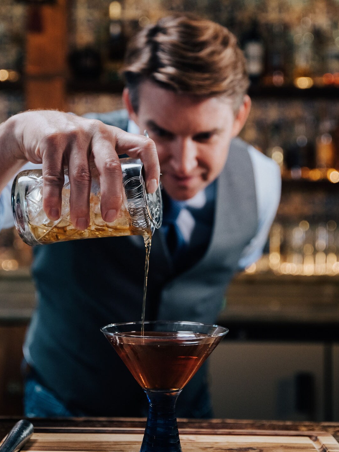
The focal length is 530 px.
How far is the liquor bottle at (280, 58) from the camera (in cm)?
286.9
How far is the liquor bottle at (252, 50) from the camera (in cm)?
273.0
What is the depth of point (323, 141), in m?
2.79
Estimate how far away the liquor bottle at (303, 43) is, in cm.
283.6
